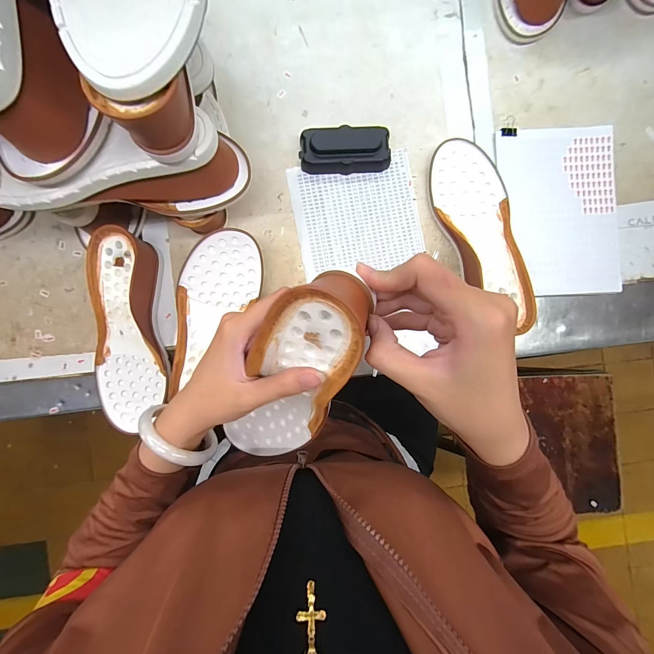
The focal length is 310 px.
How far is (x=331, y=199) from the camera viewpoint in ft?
1.26

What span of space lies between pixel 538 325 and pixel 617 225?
154 millimetres

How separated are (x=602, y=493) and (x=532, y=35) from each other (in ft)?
2.69

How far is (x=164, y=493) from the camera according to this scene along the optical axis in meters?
0.28

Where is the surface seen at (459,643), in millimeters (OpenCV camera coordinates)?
(68, 164, 158)

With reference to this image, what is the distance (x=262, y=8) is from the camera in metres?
0.39

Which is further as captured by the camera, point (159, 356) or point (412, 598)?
point (159, 356)

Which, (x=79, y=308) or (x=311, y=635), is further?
(x=79, y=308)

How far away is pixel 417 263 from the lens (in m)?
0.17

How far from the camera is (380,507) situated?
0.707 feet

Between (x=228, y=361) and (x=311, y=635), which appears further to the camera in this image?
(x=228, y=361)

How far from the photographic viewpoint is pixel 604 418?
648mm

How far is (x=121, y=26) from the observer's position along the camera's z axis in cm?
18.0

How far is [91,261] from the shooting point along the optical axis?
0.33 meters

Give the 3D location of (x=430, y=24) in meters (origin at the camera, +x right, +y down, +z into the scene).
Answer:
(0.132, -0.386, 0.390)

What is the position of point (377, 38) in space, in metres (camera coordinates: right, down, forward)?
(0.064, -0.367, 0.389)

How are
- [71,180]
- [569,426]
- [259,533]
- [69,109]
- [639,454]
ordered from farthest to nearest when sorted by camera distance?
[639,454], [569,426], [71,180], [69,109], [259,533]

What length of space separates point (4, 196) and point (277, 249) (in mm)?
241

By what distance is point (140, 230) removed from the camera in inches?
14.84

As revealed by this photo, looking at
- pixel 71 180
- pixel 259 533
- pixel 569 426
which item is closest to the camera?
pixel 259 533

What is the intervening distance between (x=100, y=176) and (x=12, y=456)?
4.950ft

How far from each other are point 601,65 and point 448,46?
205 mm

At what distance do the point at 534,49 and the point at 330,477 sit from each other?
0.56m
